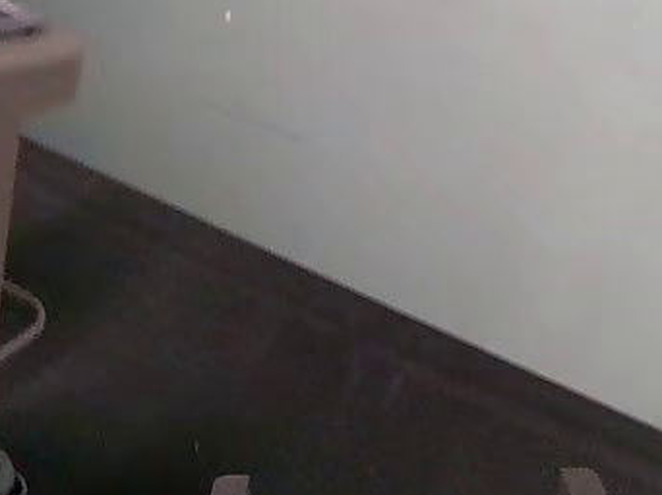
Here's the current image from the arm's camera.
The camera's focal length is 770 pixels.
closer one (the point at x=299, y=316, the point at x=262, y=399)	point at x=262, y=399
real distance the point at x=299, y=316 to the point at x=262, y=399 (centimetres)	7.0
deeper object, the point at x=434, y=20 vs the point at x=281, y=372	point at x=434, y=20
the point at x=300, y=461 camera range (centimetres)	32.2
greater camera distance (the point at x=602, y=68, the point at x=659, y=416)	point at x=659, y=416
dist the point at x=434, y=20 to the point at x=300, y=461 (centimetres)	46.8
